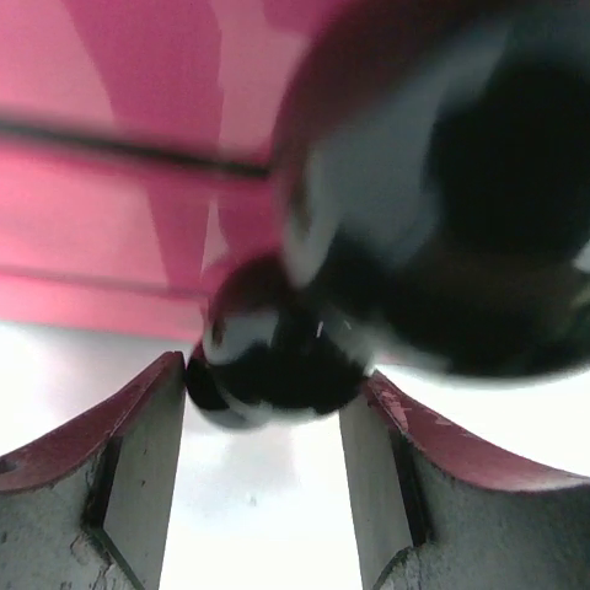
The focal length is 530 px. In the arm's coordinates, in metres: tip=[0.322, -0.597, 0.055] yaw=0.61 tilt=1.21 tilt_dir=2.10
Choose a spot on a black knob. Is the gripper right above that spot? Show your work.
Black knob: at (279, 363)
Where the gripper would land: (260, 362)
Offset right in the image: about -0.007 m (as if seen from straight overhead; perspective puts the point's pixel right of the landing spot)
Offset up in the image: about -0.012 m
Image right, in the arm's axes = (cos(yaw), sin(yaw)) = (cos(0.61), sin(0.61)) = (0.820, 0.573)
Image up, in the arm's axes = (-sin(yaw), cos(yaw)) = (-0.573, 0.820)
Move = offset right * image right + offset up * image up = -0.007 * (0.820, 0.573) + (-0.012) * (-0.573, 0.820) = (0.001, -0.014) m
New position = tip + move = (0.322, -0.597) + (0.001, -0.014) = (0.323, -0.611) m
Length of the move = sqrt(0.001^2 + (-0.014)^2) = 0.014 m
Lined up (within 0.02 m)? 0.014 < 0.02, so yes
